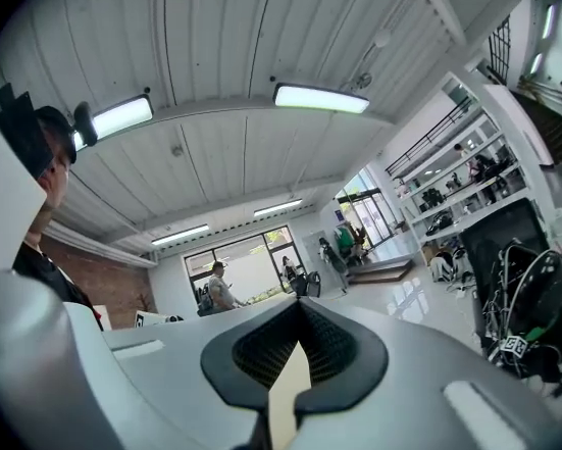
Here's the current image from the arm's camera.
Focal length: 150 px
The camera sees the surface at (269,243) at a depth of 5.05 m.
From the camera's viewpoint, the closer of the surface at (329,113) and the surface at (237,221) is the surface at (329,113).
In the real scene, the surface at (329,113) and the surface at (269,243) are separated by 4.12 m, point to point.
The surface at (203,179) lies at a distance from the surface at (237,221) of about 2.21 m.
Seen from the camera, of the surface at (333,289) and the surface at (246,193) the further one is the surface at (333,289).
